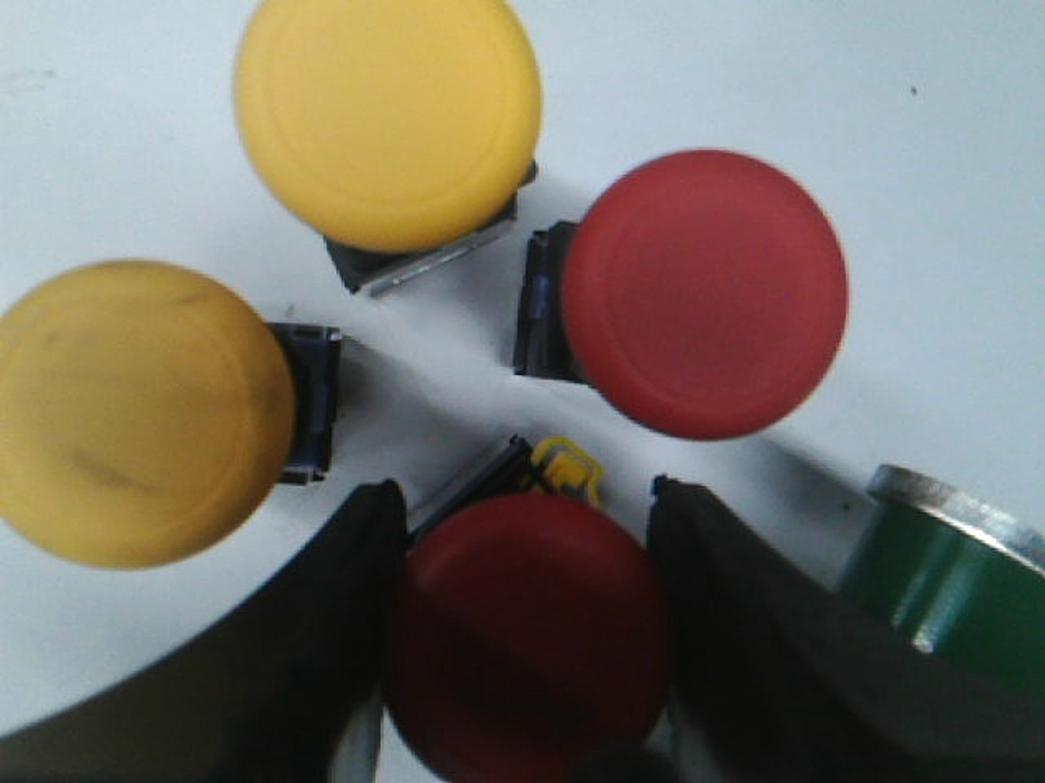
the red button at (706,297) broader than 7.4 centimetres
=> no
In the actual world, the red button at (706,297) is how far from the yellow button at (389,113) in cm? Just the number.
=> 4.6
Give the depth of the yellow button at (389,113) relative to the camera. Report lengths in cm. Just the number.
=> 9.8
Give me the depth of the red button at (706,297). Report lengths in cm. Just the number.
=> 10.3
